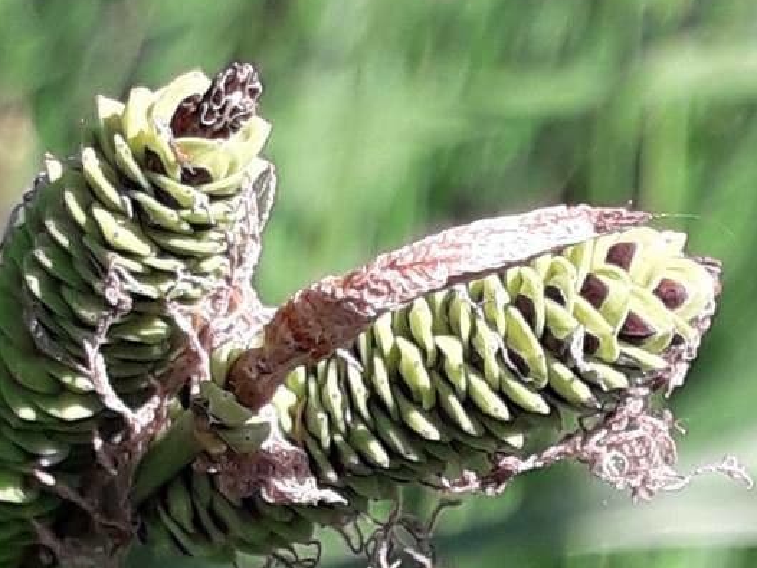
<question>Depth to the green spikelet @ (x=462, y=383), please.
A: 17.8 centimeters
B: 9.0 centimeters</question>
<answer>B</answer>
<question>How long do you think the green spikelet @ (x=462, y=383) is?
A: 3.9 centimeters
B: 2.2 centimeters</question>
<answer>B</answer>
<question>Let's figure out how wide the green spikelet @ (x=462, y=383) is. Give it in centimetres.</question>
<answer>0.6 centimeters</answer>
